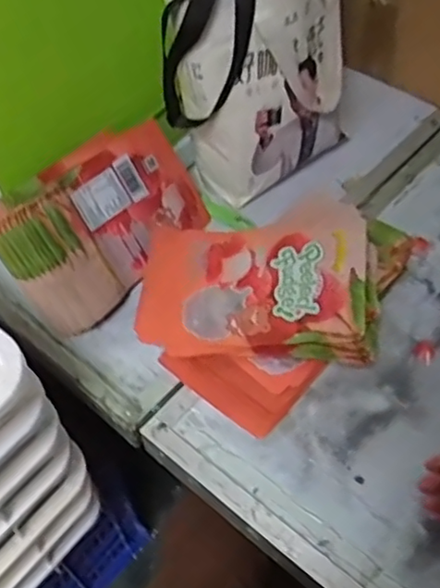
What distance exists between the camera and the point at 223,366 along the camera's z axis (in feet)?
2.309

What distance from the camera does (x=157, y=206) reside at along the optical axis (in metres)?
0.830

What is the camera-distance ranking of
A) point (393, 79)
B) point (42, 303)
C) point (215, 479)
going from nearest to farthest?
point (215, 479) → point (42, 303) → point (393, 79)

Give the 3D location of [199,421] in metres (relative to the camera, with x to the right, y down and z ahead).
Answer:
(-0.024, 0.145, 0.696)

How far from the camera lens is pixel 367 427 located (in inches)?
27.17

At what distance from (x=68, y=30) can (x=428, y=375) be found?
0.678 m

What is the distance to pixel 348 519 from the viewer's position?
2.061 ft

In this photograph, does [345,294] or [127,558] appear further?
[127,558]

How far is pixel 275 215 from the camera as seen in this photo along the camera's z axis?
1.536 m

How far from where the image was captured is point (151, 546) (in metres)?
1.208

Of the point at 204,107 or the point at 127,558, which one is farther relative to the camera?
the point at 127,558

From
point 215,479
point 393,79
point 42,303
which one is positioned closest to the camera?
point 215,479

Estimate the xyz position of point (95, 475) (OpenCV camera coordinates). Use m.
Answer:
(-0.220, 0.320, 1.069)

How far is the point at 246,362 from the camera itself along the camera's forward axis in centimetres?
71.2

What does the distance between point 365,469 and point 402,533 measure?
2.90 inches

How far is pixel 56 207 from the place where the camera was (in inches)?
28.30

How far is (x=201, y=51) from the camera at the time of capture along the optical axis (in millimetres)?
740

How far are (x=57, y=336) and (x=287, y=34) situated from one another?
1.455 feet

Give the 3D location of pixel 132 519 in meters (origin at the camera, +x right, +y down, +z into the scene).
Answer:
(-0.164, 0.422, 1.131)

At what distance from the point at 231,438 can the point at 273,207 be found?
92.7cm

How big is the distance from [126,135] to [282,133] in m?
0.201

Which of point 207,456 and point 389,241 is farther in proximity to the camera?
point 389,241

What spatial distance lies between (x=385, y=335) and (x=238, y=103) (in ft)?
1.086
